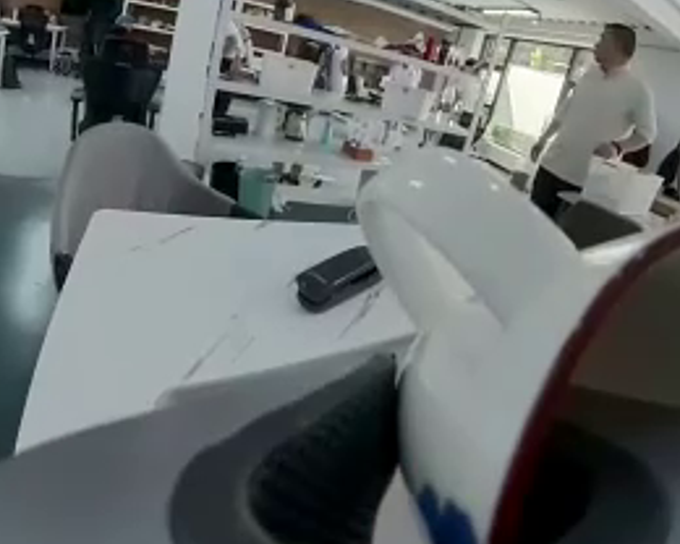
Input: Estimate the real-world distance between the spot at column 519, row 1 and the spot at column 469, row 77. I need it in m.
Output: 2.81
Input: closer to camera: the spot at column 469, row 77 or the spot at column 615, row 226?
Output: spot at column 615, row 226
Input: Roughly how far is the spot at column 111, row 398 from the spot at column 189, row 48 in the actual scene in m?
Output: 2.05
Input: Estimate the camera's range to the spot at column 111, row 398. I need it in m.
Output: 0.38
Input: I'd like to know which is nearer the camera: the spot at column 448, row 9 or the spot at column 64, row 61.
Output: spot at column 448, row 9
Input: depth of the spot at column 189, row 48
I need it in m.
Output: 1.85
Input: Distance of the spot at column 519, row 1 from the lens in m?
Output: 3.84
